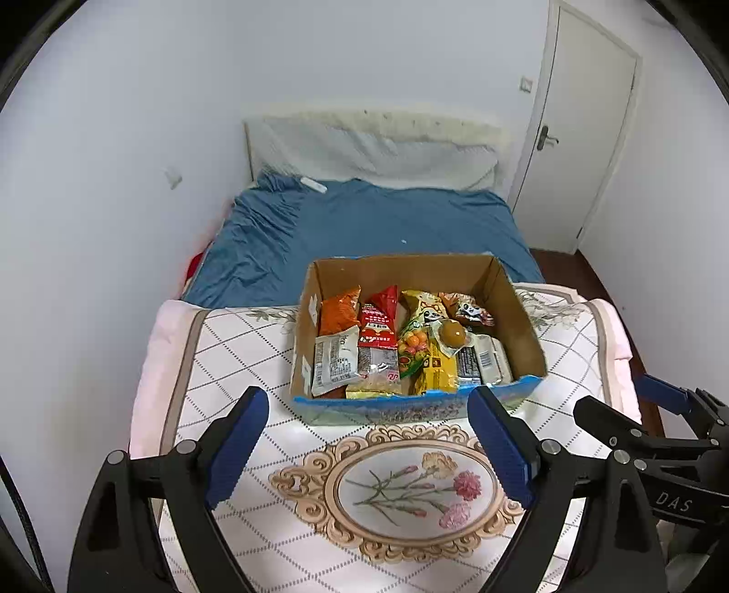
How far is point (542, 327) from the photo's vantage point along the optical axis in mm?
436

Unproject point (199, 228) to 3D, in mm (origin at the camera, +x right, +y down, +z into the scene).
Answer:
(-716, -336, 1015)

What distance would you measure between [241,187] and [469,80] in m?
1.42

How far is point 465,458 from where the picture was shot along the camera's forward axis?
0.35 meters

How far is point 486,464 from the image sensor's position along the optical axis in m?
0.34

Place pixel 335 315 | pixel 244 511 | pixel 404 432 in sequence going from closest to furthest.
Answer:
pixel 244 511
pixel 404 432
pixel 335 315

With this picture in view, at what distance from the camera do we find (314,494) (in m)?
0.31

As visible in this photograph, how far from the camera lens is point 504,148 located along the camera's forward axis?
1.33 m

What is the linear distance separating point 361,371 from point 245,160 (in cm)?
152.7

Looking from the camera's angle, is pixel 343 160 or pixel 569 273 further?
pixel 569 273

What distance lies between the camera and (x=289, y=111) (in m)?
1.25

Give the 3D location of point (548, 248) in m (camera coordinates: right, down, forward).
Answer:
(1.504, -0.481, 1.931)

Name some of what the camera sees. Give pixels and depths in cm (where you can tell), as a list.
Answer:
- white door (583, 136)
- orange bag (340, 309): 46.1 cm
- red packet (378, 324): 46.6 cm
- flower medallion (410, 488): 32.2 cm
- blue sheet (364, 223): 125.9 cm
- open cardboard box (519, 309): 39.4 cm

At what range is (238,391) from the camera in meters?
0.39

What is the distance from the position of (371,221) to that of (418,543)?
1.23 meters

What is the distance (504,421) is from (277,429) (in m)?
0.36

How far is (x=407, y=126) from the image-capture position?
1.29 metres

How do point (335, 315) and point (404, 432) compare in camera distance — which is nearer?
point (404, 432)
